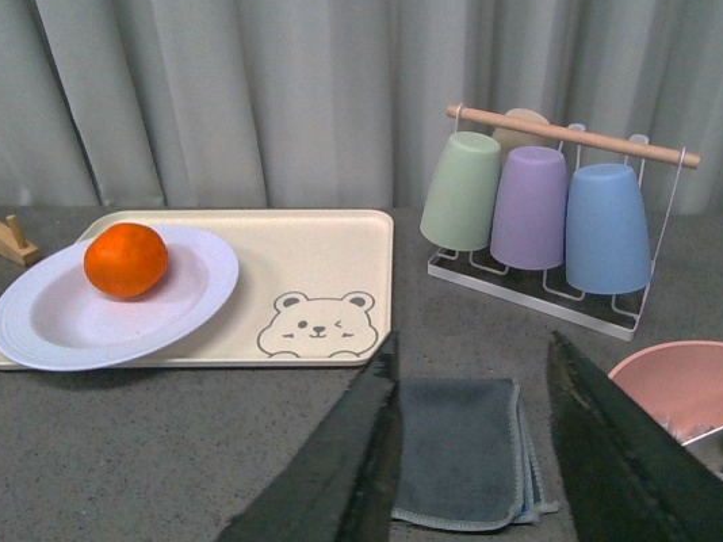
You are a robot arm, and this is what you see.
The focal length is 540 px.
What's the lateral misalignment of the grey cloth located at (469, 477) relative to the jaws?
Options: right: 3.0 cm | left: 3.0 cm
right: 3.0 cm
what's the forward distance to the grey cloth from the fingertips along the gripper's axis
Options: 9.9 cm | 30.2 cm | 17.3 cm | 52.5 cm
17.3 cm
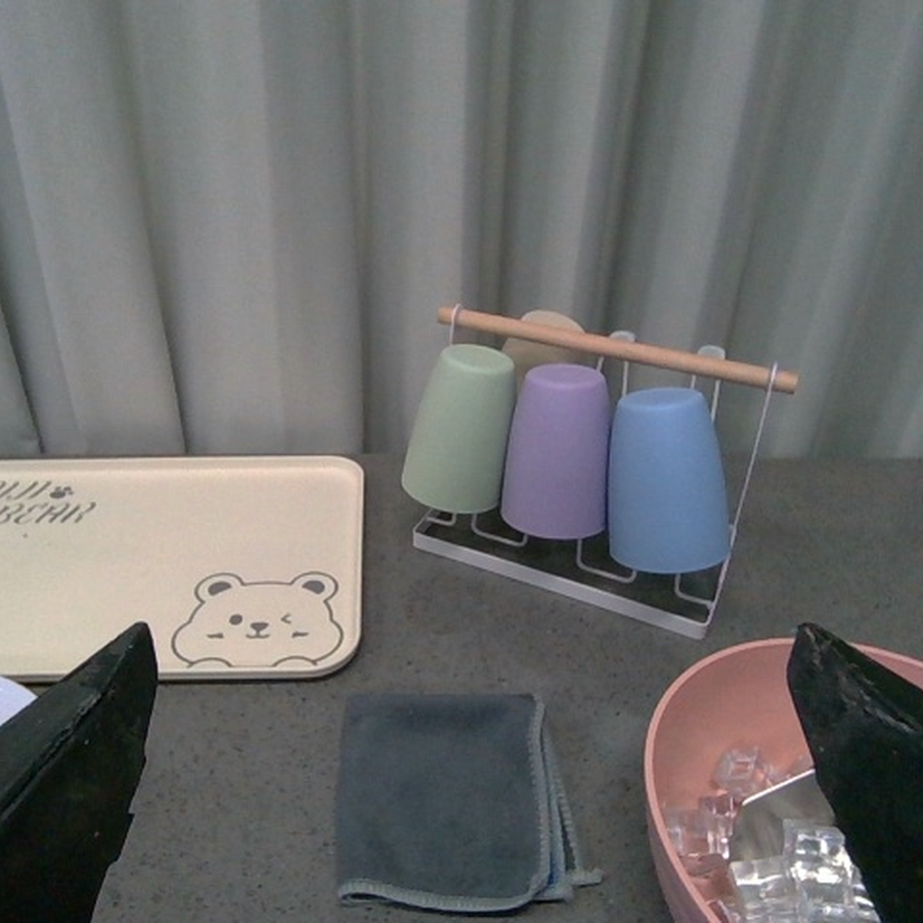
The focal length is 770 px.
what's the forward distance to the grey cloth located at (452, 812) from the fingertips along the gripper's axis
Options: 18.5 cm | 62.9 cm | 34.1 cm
18.5 cm
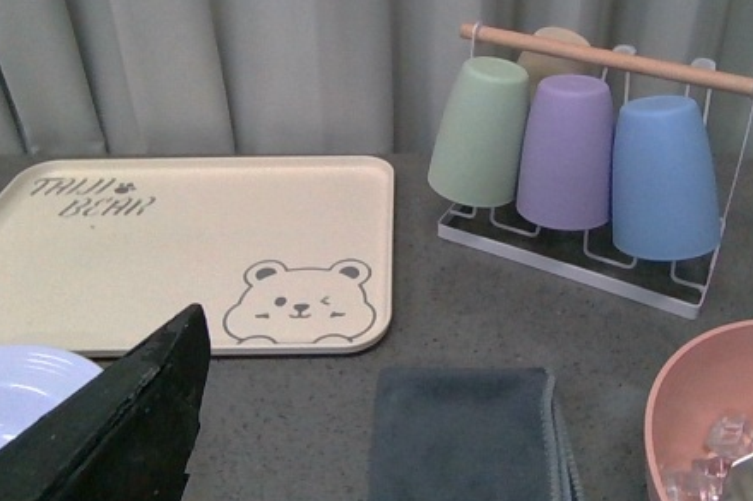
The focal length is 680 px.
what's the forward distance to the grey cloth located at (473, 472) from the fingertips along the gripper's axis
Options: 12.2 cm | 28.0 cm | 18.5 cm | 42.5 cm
18.5 cm
